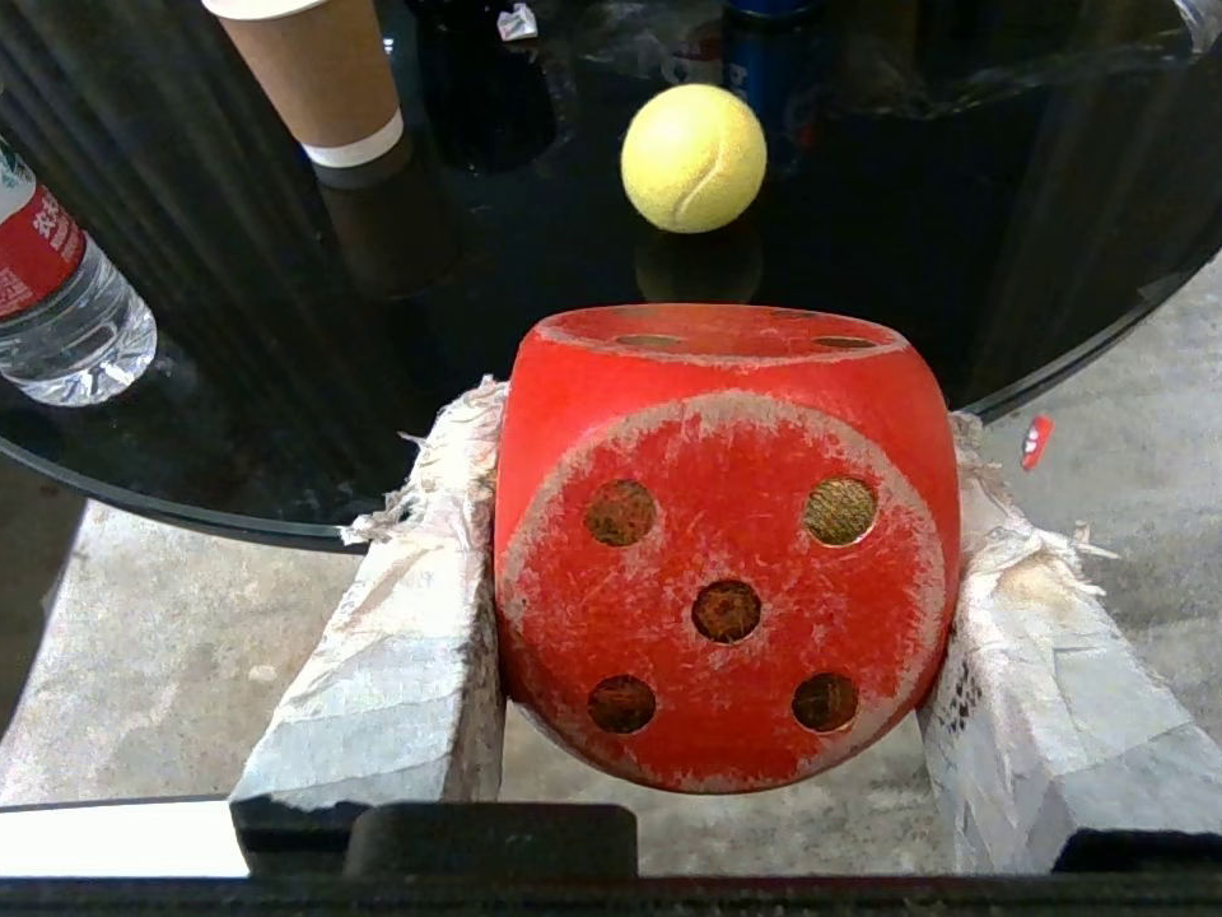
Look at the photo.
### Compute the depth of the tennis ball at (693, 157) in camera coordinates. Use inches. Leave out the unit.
13.6

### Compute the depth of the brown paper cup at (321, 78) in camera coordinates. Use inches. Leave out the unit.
16.2

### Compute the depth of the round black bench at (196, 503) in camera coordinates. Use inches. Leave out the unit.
13.4

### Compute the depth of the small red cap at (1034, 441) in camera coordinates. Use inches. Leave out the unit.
31.2

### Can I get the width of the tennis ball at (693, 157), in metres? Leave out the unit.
0.064

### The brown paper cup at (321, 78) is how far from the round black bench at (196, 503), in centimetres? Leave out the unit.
22.4

